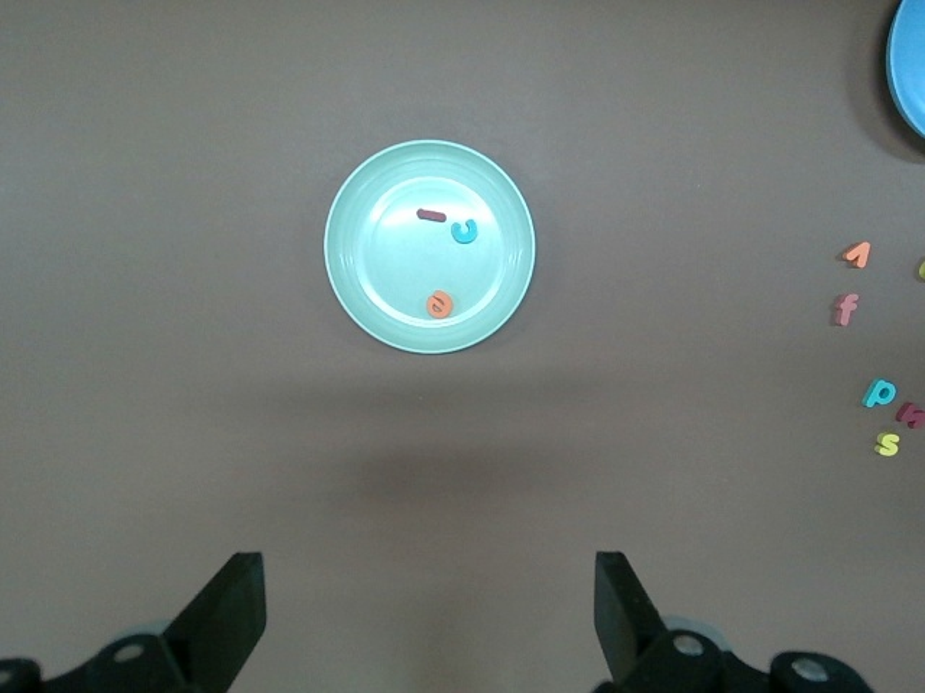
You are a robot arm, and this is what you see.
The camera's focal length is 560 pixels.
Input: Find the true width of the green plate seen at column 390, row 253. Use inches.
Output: 7.7 in
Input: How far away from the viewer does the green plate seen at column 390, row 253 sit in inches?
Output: 21.4 in
